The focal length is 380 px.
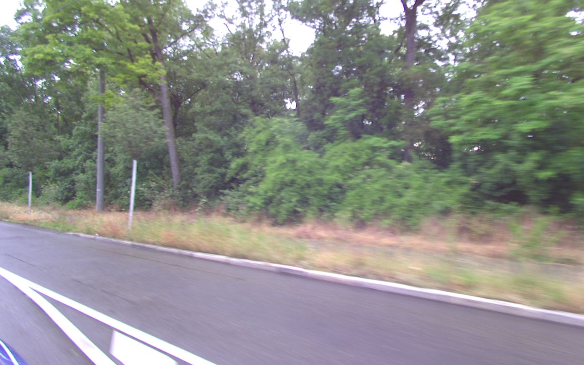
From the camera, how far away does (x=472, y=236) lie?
10524mm

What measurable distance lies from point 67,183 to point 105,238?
24.8m

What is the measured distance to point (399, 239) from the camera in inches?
424

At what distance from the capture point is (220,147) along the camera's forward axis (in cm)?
1894

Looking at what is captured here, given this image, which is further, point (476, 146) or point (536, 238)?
point (476, 146)

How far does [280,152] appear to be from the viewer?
16148 millimetres

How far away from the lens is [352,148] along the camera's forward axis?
15.7 m

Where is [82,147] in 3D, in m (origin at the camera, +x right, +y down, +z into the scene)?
(-18.11, -2.96, 33.84)

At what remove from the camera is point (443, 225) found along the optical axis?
10.9 metres

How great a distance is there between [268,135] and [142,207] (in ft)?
36.9

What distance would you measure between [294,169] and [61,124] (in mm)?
39934

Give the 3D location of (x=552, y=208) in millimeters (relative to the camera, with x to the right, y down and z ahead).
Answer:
(7151, 708, 9972)

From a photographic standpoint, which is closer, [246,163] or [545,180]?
[545,180]

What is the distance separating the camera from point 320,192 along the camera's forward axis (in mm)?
14565

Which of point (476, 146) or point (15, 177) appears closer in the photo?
point (476, 146)

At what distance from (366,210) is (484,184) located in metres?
3.92

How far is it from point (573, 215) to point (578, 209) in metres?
0.32

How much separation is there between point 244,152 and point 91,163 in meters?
15.1

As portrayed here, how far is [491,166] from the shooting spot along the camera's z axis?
10935mm

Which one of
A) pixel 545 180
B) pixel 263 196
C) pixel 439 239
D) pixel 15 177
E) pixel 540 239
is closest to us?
pixel 540 239

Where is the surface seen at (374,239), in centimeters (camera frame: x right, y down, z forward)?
(248, 164, 1119)

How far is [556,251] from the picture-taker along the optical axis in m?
8.35

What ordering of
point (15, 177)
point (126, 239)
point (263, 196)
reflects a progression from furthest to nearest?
point (15, 177) → point (263, 196) → point (126, 239)
